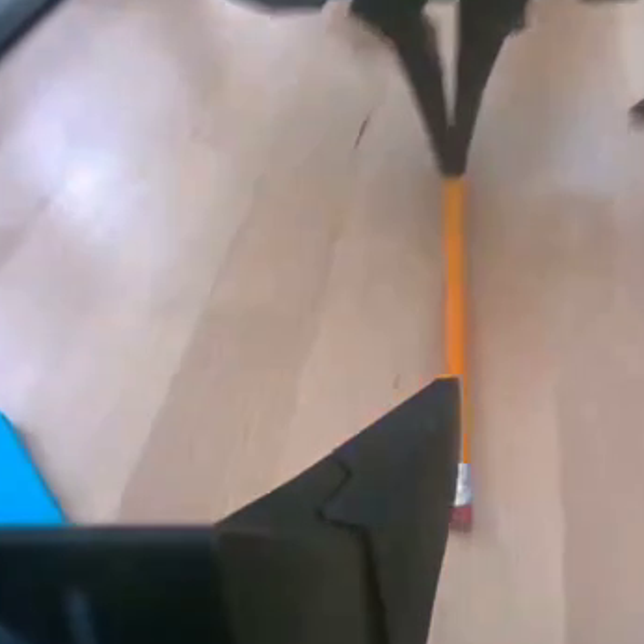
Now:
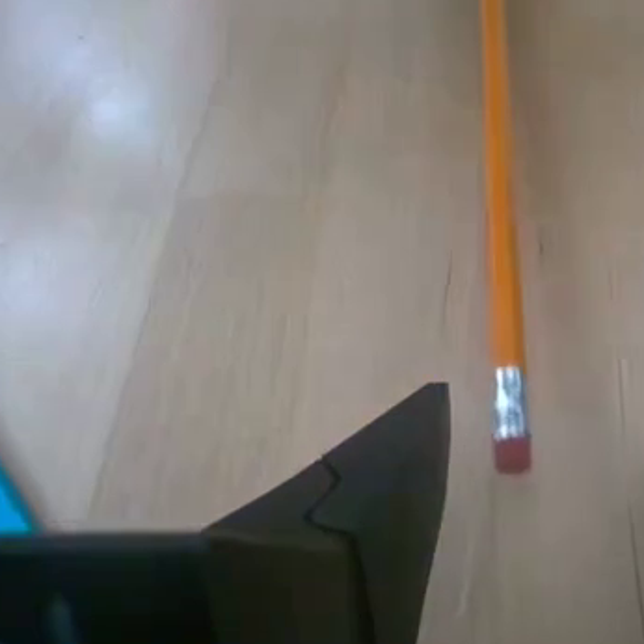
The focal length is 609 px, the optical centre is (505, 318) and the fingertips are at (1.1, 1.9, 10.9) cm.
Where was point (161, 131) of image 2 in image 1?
[194, 256]
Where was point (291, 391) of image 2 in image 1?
[277, 455]
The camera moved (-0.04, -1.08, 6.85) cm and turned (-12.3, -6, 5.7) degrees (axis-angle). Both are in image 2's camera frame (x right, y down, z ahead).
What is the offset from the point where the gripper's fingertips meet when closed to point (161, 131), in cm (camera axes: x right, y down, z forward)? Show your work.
Match in image 1: (194, 256)
Lens distortion: small
Without the rotation = (194, 256) rotated by (12.3, 6, -5.7) degrees = (249, 154)
Disparity in x = 249 - 161 = 88 px
Pixels from centre = 249 - 505 = -256 px
Depth = (focal length * move right - pixels from centre * move ahead) / disparity = (609 * (-0.04) - (-256) * 6.85) / 88 = (-24.36 - (-1753.6)) / 88 = 1729.24 / 88 = 19.7 cm
Right of the camera = (x - centre x) * depth / focal length = (161 - 505) * 19.7 / 609 = -11.1 cm
Down from the camera = (y - centre y) * depth / focal length = (131 - 318) * 19.7 / 609 = -6.0 cm
From the fingertips = (right, down, depth) - fingertips = (-11.1, -6.0, 19.7) - (1.1, 1.9, 10.9) = (-12.2, -7.9, 8.8) cm
If I closed now, would that point be between the fingertips? no
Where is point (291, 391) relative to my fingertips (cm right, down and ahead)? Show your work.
Match in image 1: (277, 455)
Lens distortion: small
Without the rotation = (277, 455) rotated by (12.3, 6, -5.7) degrees = (360, 337)
Disparity in x = 360 - 291 = 69 px
Pixels from centre = 360 - 505 = -145 px
Depth = (focal length * move right - pixels from centre * move ahead) / disparity = (609 * (-0.04) - (-145) * 6.85) / 69 = (-24.36 - (-993.25)) / 69 = 968.89 / 69 = 14.0 cm
Right of the camera = (x - centre x) * depth / focal length = (291 - 505) * 14.0 / 609 = -4.9 cm
Down from the camera = (y - centre y) * depth / focal length = (391 - 318) * 14.0 / 609 = 1.7 cm
From the fingertips = (right, down, depth) - fingertips = (-4.9, 1.7, 14.0) - (1.1, 1.9, 10.9) = (-6.0, -0.2, 3.1) cm
If I closed now, would that point be between the fingertips? no
